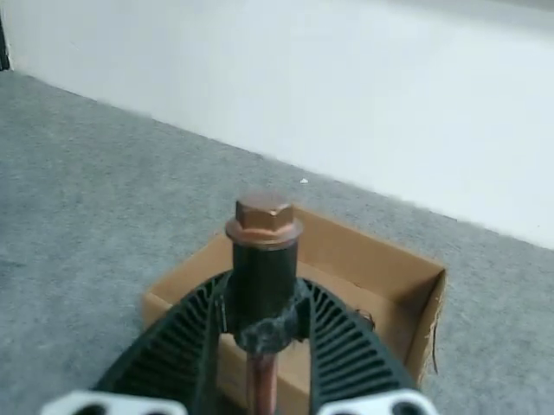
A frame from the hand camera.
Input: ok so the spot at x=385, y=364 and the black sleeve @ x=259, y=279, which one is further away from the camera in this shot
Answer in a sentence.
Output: Comparing how far the spot at x=385, y=364 and the black sleeve @ x=259, y=279 are from the camera, the farther is the black sleeve @ x=259, y=279.
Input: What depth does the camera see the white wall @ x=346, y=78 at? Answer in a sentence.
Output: Looking through the camera, the white wall @ x=346, y=78 is about 440 millimetres away.
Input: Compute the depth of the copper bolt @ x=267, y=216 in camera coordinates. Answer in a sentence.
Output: Along the camera's viewing axis, the copper bolt @ x=267, y=216 is 106 millimetres out.
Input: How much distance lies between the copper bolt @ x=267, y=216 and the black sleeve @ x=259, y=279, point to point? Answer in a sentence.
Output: The distance separating the copper bolt @ x=267, y=216 and the black sleeve @ x=259, y=279 is roughly 18 millimetres.
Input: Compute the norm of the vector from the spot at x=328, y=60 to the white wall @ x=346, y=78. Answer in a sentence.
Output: A straight line from the spot at x=328, y=60 to the white wall @ x=346, y=78 would be 29 millimetres long.
